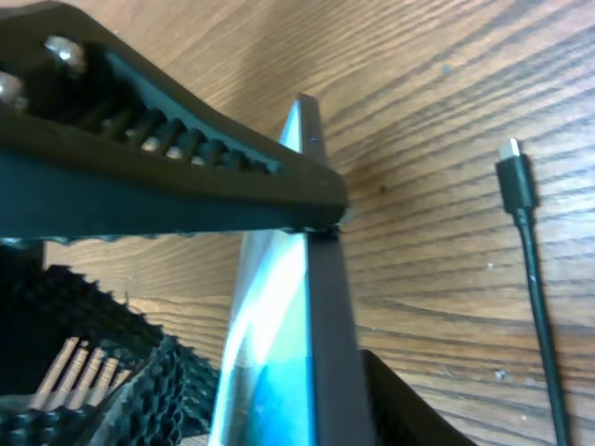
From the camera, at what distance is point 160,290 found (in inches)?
13.22

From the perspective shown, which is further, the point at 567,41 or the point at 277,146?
the point at 567,41

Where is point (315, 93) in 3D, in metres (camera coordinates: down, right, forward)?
(-0.076, 0.010, 0.235)

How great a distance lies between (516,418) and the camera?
154mm

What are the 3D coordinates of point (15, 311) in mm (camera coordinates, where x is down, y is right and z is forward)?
(29, -91, 124)

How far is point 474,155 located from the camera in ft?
0.564

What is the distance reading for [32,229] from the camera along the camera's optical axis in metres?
0.057

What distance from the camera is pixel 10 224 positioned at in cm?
5.5

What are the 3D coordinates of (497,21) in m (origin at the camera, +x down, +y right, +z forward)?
(-0.083, 0.083, 0.170)

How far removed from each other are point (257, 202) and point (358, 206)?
145 mm

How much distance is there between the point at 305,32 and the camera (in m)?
0.244

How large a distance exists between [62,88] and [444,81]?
160mm

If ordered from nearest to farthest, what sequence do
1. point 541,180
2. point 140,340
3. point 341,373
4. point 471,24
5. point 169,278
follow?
point 341,373, point 140,340, point 541,180, point 471,24, point 169,278

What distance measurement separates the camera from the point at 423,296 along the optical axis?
18.2 centimetres

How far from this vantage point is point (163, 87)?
0.083 metres

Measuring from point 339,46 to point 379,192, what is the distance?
0.292 ft

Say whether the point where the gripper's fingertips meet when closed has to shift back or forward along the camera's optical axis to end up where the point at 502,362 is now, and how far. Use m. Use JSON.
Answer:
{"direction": "forward", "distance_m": 0.064}

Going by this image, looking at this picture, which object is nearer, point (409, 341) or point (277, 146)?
point (277, 146)

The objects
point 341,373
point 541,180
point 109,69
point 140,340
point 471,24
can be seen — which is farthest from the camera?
point 471,24

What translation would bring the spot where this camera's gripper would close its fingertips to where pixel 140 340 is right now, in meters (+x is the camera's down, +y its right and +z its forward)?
(0.006, -0.048, 0.039)

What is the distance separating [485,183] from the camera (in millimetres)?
168

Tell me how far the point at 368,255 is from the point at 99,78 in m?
0.150

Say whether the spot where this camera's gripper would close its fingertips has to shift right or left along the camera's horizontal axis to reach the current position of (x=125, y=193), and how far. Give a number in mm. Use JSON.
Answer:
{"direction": "left", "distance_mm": 20}

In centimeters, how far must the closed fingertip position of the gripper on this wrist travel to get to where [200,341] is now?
21.5

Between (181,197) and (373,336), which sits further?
(373,336)

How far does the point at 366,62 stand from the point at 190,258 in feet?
0.626

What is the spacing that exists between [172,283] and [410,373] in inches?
8.22
